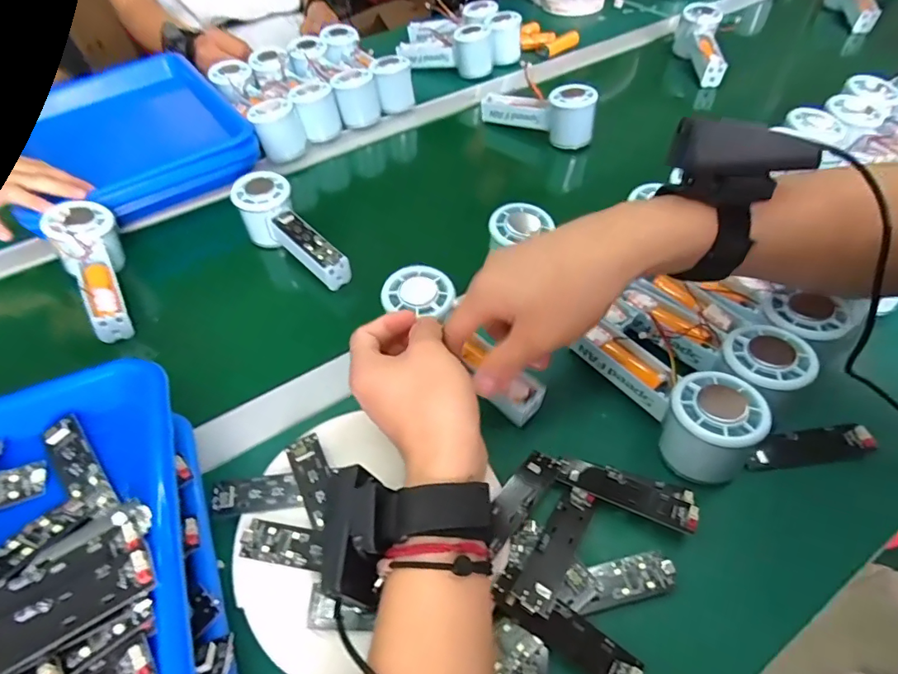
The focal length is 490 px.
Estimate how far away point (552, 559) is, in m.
0.300
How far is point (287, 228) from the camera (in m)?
0.475
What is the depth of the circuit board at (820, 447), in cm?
35.1
